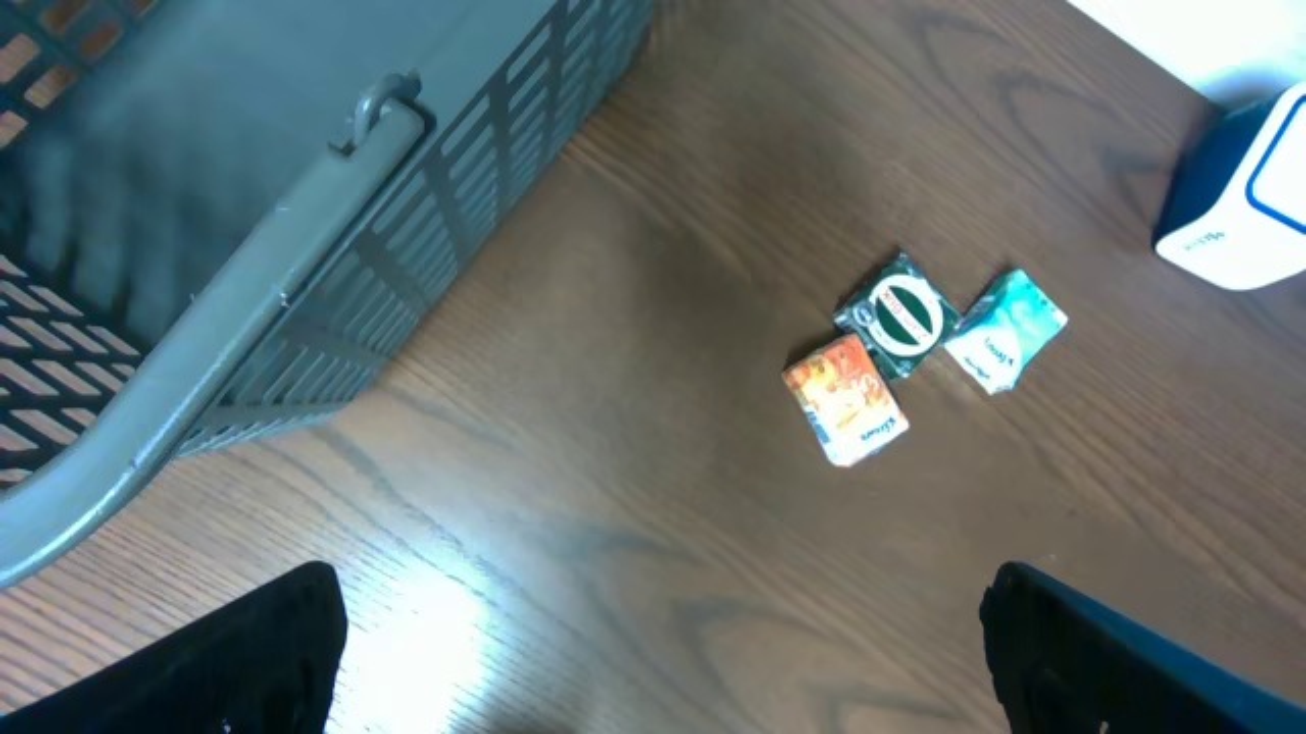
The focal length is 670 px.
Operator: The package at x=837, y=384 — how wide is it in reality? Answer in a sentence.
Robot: The width across the package at x=837, y=384 works out to 0.05 m.
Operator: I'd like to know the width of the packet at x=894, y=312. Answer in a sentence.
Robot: The packet at x=894, y=312 is roughly 0.06 m across.
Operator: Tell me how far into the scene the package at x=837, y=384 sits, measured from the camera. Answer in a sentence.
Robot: The camera is separated from the package at x=837, y=384 by 0.43 m.
